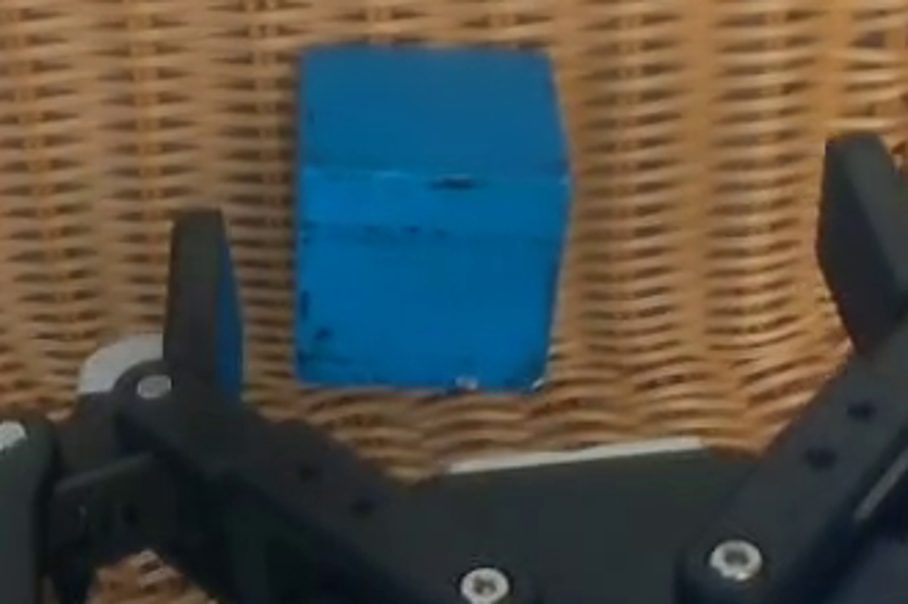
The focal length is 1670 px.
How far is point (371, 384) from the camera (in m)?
0.341
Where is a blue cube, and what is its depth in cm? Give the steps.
Pixel: (431, 144)
Endpoints: (429, 386), (436, 49)
Apparent size = sqrt((436 - 429)^2 + (386 - 49)^2) = 337 px
Physical size ≈ 6.8 cm
Depth = focal length * physical size / apparent size = 1670 * 6.8 / 337 = 33.7 cm
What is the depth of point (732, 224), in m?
0.374
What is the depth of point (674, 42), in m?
0.349
